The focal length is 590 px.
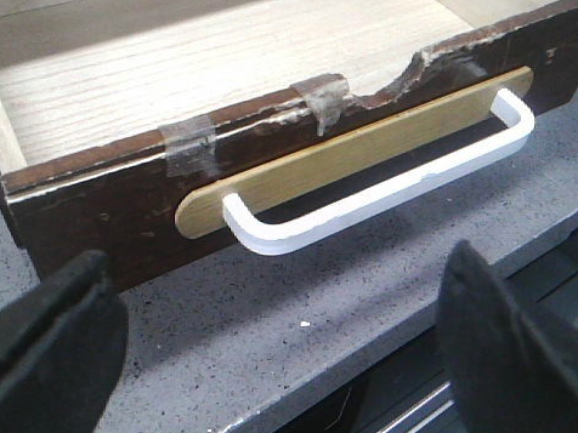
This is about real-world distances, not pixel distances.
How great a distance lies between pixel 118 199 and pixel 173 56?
16.4 centimetres

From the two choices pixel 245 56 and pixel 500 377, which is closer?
pixel 500 377

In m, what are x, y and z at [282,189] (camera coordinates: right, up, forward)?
(-0.003, 0.011, 0.256)

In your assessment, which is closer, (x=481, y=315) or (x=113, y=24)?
(x=481, y=315)

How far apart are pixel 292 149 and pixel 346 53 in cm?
14.3

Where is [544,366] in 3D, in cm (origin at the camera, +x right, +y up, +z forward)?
(3.3, -1.9, 8.0)

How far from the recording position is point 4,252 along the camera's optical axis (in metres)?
0.410

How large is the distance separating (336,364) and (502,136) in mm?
169

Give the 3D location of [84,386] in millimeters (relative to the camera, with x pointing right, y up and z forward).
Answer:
(-32, -26, 96)

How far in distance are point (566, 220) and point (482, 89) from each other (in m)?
0.202

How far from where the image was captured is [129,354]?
0.364m

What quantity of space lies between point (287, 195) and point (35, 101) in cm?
16.2

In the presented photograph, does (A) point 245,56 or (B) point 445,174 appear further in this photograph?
(A) point 245,56

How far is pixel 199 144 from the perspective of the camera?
22.0cm

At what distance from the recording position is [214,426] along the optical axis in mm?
339

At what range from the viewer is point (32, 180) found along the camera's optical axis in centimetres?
19.7

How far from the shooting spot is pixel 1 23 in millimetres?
375

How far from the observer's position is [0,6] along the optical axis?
375 millimetres

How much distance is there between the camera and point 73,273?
0.095 metres

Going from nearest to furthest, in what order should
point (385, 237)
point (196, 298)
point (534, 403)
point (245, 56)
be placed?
point (534, 403)
point (245, 56)
point (196, 298)
point (385, 237)

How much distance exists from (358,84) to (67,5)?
0.207m

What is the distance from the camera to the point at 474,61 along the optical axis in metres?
0.273

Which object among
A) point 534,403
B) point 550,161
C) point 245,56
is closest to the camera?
point 534,403
